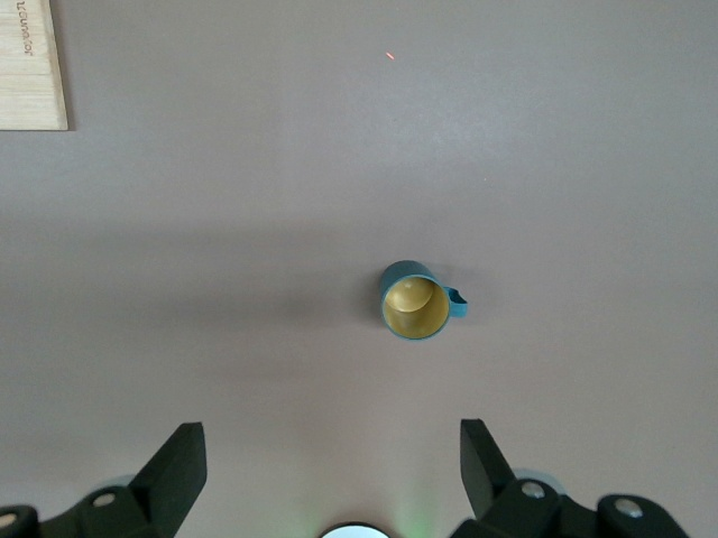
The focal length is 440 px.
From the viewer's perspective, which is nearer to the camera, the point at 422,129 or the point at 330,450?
the point at 422,129

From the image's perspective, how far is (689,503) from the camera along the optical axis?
677 mm

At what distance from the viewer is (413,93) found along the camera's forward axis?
21.29 inches

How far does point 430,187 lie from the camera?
568 millimetres

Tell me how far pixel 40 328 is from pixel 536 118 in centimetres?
74.4

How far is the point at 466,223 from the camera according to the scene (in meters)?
0.58

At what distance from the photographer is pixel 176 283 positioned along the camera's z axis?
0.60 metres

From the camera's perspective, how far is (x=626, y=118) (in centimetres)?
54.3

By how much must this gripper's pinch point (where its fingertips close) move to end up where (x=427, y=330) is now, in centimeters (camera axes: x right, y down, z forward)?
(9.3, 1.4, 37.4)

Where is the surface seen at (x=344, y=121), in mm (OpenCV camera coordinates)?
(-21, -189, 550)

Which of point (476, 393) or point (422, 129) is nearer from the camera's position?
point (422, 129)

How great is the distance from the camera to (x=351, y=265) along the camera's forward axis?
59.4cm

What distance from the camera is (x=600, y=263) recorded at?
58.8cm

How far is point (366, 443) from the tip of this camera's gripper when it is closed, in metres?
0.54

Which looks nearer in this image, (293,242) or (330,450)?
(293,242)

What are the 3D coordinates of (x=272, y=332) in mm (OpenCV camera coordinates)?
(-128, 88, 619)

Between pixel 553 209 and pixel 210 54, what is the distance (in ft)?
1.58

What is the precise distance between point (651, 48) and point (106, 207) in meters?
0.72

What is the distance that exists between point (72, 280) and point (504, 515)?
67.3 cm

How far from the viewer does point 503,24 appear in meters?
0.52

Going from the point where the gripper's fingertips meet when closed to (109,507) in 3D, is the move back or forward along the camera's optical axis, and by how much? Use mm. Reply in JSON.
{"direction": "back", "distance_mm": 63}

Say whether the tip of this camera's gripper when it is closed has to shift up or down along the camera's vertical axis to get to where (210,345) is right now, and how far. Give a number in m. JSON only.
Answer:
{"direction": "down", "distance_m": 0.049}

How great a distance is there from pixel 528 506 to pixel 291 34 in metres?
0.56

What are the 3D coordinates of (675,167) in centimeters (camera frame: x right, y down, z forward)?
(40.7, -13.4, 55.6)

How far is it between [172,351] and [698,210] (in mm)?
750
